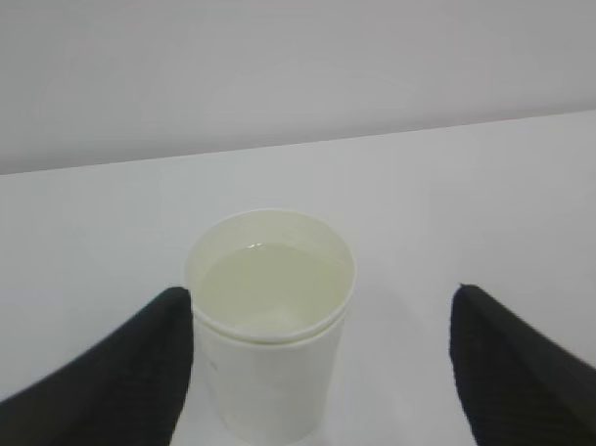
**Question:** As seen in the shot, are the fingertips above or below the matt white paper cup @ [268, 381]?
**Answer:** Above

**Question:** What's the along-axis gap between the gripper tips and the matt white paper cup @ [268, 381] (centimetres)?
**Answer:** 4.1 centimetres

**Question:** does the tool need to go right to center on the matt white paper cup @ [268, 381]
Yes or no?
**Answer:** No

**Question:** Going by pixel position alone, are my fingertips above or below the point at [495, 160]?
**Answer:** Below

